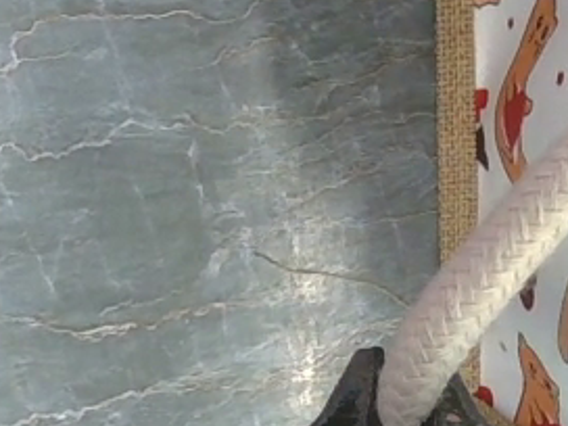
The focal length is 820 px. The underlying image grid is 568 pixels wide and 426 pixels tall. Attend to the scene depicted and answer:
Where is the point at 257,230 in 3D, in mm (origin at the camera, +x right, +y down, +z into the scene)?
(-8, 6, 265)

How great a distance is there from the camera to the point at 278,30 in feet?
0.826

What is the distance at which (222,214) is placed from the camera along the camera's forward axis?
0.261m

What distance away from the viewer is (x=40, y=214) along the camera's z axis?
0.249 meters

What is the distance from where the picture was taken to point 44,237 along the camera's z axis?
251 millimetres

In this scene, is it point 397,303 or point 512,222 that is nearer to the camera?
point 512,222

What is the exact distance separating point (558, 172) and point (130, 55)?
0.563ft

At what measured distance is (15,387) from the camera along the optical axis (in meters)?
0.260

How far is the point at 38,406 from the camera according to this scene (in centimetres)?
26.3

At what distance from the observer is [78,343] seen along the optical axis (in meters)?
0.261

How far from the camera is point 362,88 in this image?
262 millimetres

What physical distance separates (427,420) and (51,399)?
18.9 centimetres

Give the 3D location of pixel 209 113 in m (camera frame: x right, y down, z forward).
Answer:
(-0.021, -0.029, 0.253)

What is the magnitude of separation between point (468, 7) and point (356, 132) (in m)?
0.054

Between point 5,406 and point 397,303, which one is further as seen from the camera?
point 397,303

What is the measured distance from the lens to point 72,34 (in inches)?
9.44

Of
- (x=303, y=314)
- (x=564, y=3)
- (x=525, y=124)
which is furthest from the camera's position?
(x=303, y=314)

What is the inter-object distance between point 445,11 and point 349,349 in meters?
0.118

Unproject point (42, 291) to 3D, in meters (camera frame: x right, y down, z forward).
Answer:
(-0.071, 0.024, 0.255)

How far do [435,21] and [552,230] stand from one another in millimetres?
180

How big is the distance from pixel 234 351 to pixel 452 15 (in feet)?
0.428

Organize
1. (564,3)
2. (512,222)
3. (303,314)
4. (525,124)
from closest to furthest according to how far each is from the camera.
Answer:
(512,222), (564,3), (525,124), (303,314)

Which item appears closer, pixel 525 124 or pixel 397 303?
pixel 525 124
